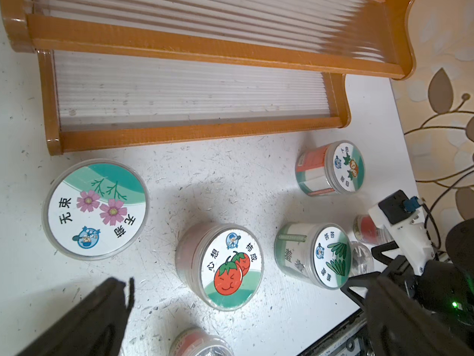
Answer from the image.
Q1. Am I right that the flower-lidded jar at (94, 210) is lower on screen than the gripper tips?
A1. no

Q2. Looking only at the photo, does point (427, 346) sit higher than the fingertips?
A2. no

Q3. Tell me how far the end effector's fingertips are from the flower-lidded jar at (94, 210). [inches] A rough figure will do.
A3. 7 in

